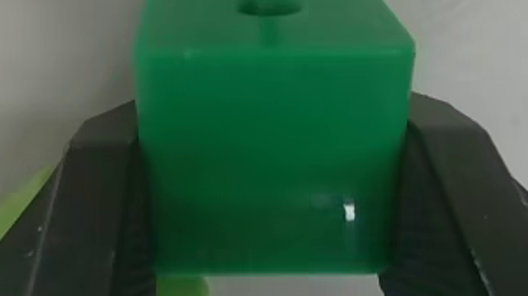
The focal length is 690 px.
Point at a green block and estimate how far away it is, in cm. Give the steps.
Pixel: (272, 114)
Edges: (139, 123), (406, 121)
Apparent span = sqrt((406 - 139)^2 + (123 - 121)^2) = 267 px
Physical span: about 2.8 cm
Distance from the camera = focal length * physical span / apparent span = 690 * 2.8 / 267 = 7.2 cm
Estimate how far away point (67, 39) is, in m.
0.100
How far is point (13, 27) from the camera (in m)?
0.099
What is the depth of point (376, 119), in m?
0.072
